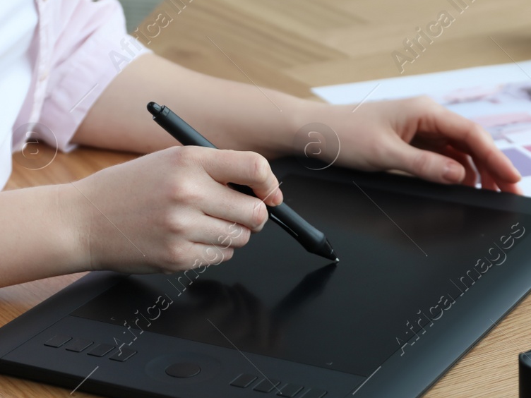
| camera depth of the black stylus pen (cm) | 103.2 |
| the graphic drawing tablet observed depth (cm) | 98.5 |
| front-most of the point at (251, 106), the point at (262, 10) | point at (251, 106) |
